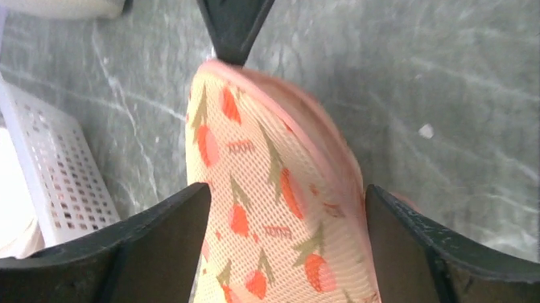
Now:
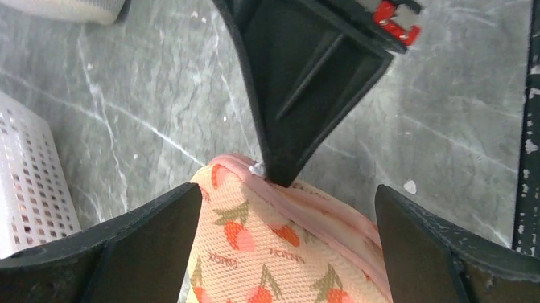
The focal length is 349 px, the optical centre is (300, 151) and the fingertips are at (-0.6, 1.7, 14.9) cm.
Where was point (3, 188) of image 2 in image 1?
[40, 180]
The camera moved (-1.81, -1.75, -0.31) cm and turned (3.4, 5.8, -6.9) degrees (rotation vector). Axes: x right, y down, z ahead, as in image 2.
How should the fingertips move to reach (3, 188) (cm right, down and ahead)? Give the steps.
Match in image 1: (40, 180)
Lens distortion: small
Without the rotation = (40, 180) rotated by (-3.4, -5.8, 6.9) degrees = (-24, 168)
Disparity in x = -24 - 3 = -27 px
Pixels from centre = -24 - 300 = -324 px
Depth = (focal length × move right - pixels from centre × move ahead) / disparity = (349 × (-1.81) - (-324) × (-0.31)) / (-27) = (-631.69 - 100.44) / (-27) = -732.13 / (-27) = 27.1 cm
Right of the camera ≈ -23.5 cm
Down from the camera ≈ 2.9 cm
From the fingertips = (right, down, depth) - fingertips = (-23.5, 2.9, 27.1) - (-0.6, 1.7, 14.9) = (-22.9, 1.2, 12.2) cm
If I closed now, would that point be between the fingertips? no
